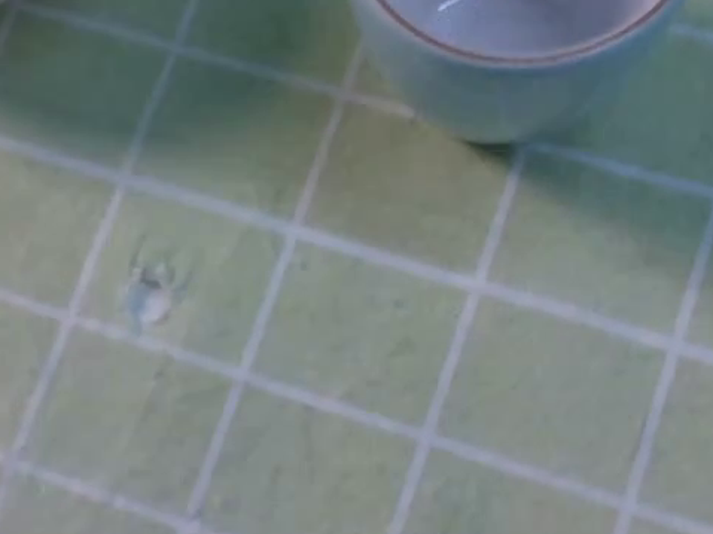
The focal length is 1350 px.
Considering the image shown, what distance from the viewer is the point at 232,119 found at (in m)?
0.36

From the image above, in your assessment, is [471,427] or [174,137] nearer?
[471,427]

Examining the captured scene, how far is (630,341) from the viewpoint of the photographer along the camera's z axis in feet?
1.10

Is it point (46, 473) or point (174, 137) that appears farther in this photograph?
point (174, 137)

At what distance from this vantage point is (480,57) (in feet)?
0.91

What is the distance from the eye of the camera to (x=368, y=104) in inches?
13.99

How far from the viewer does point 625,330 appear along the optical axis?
335mm

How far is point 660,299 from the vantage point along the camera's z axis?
1.105 feet

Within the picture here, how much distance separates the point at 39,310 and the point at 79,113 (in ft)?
0.18

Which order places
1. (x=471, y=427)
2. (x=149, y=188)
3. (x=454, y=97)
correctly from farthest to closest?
(x=149, y=188) → (x=471, y=427) → (x=454, y=97)

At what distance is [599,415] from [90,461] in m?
0.12

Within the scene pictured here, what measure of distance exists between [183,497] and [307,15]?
132 millimetres

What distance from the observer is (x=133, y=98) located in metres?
0.36

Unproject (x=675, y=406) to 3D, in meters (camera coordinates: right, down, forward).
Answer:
(0.075, 0.033, 0.329)

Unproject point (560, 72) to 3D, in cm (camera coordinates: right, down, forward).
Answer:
(4.0, -3.9, 27.8)

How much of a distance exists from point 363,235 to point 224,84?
0.06m

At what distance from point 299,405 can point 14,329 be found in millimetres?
77

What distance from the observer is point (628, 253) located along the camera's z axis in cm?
34.1

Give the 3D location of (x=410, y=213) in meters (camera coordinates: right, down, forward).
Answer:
(0.013, -0.014, 0.346)

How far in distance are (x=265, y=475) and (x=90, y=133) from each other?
10.4 centimetres

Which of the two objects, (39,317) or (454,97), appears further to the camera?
(39,317)

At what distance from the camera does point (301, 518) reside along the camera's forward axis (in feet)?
1.07

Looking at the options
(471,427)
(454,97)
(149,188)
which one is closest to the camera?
(454,97)
